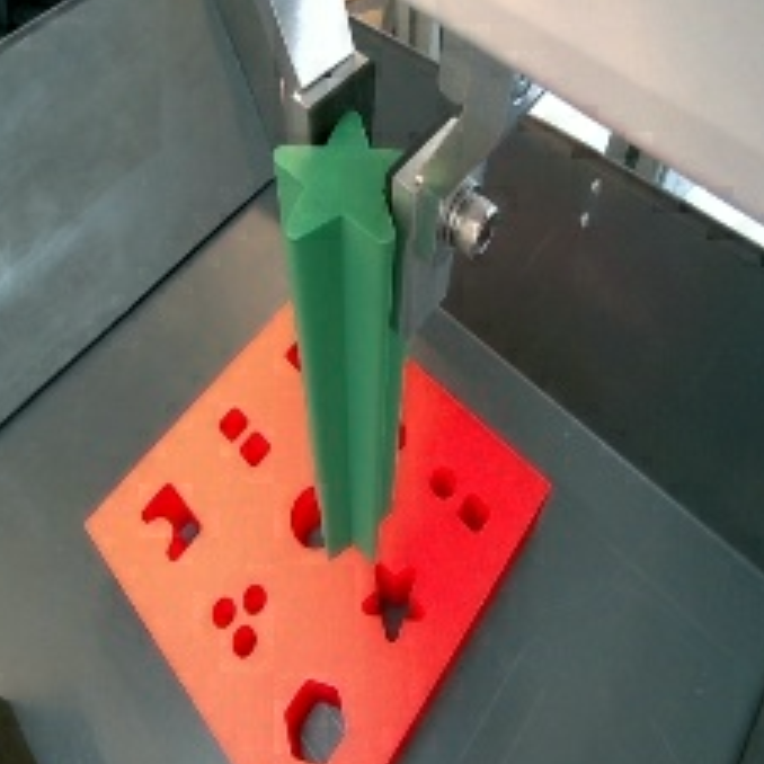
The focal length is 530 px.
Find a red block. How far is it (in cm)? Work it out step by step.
Location: (211, 539)
Edges: (167, 435), (442, 675)
Apparent span = sqrt((442 - 167)^2 + (675 - 435)^2) = 365 px
True span: about 23.0 cm
Distance = focal length * true span / apparent span = 530 * 23.0 / 365 = 33.4 cm
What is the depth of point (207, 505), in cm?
36.8
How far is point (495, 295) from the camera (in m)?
0.448
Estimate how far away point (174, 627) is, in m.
0.332
